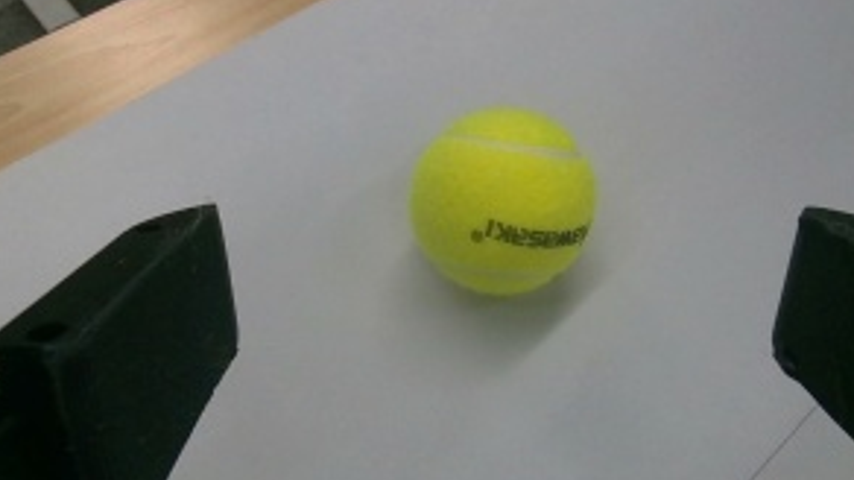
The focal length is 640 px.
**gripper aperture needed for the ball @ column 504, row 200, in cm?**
around 6.2 cm

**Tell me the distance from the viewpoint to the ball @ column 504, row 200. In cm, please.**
around 20.1 cm

